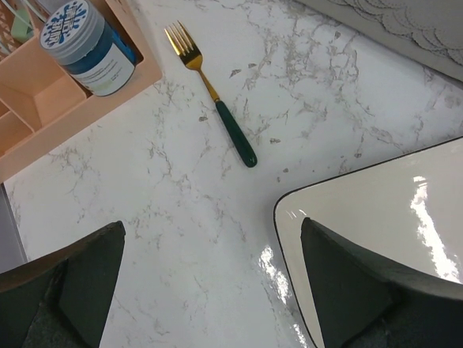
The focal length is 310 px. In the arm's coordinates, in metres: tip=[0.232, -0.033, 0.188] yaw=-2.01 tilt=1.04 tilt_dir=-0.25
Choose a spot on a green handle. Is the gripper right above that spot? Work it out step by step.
Green handle: pixel (222, 115)
Spot straight below the gripper: (266, 227)
Offset right in the picture ≈ -0.042 m
Offset up in the picture ≈ 0.120 m
Picture right, in the arm's axes = (cos(yaw), sin(yaw)) = (cos(-2.01), sin(-2.01)) = (-0.425, -0.905)
Picture up, in the arm's axes = (-sin(yaw), cos(yaw)) = (0.905, -0.425)
Move = offset right × picture right + offset up × picture up = -0.042 × (-0.425, -0.905) + 0.120 × (0.905, -0.425) = (0.126, -0.013) m
Goal = tip + move = (0.232, -0.033) + (0.126, -0.013) = (0.358, -0.046) m
Length of the move = √(0.126² + (-0.013)²) = 0.127 m
Lined up (within 0.02 m)? 0.127 ≥ 0.02, so no
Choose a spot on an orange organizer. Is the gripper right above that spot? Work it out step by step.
Orange organizer: pixel (5, 131)
Spot straight below the gripper: (266, 227)
Offset right in the picture ≈ -0.308 m
Offset up in the picture ≈ 0.118 m
Picture right, in the arm's axes = (cos(yaw), sin(yaw)) = (cos(-2.01), sin(-2.01)) = (-0.425, -0.905)
Picture up, in the arm's axes = (-sin(yaw), cos(yaw)) = (0.905, -0.425)
Move = offset right × picture right + offset up × picture up = -0.308 × (-0.425, -0.905) + 0.118 × (0.905, -0.425) = (0.238, 0.229) m
Goal = tip + move = (0.232, -0.033) + (0.238, 0.229) = (0.470, 0.196) m
Length of the move = √(0.238² + 0.229²) = 0.330 m
Lined up (within 0.02 m)? 0.330 ≥ 0.02, so no
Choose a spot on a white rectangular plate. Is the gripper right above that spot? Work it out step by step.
White rectangular plate: pixel (384, 219)
Spot straight below the gripper: (266, 227)
Offset right in the picture ≈ 0.112 m
Offset up in the picture ≈ 0.006 m
Picture right, in the arm's axes = (cos(yaw), sin(yaw)) = (cos(-2.01), sin(-2.01)) = (-0.425, -0.905)
Picture up, in the arm's axes = (-sin(yaw), cos(yaw)) = (0.905, -0.425)
Move = offset right × picture right + offset up × picture up = 0.112 × (-0.425, -0.905) + 0.006 × (0.905, -0.425) = (-0.042, -0.104) m
Goal = tip + move = (0.232, -0.033) + (-0.042, -0.104) = (0.190, -0.137) m
Length of the move = √((-0.042)² + (-0.104)²) = 0.112 m
Lined up (within 0.02 m)? 0.112 ≥ 0.02, so no
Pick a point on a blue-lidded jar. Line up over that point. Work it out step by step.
Blue-lidded jar: pixel (88, 37)
Spot straight below the gripper: (266, 227)
Offset right in the picture ≈ -0.139 m
Offset up in the picture ≈ 0.170 m
Picture right, in the arm's axes = (cos(yaw), sin(yaw)) = (cos(-2.01), sin(-2.01)) = (-0.425, -0.905)
Picture up, in the arm's axes = (-sin(yaw), cos(yaw)) = (0.905, -0.425)
Move = offset right × picture right + offset up × picture up = -0.139 × (-0.425, -0.905) + 0.170 × (0.905, -0.425) = (0.213, 0.054) m
Goal = tip + move = (0.232, -0.033) + (0.213, 0.054) = (0.445, 0.021) m
Length of the move = √(0.213² + 0.054²) = 0.220 m
Lined up already (within 0.02 m)? 0.220 ≥ 0.02, so no
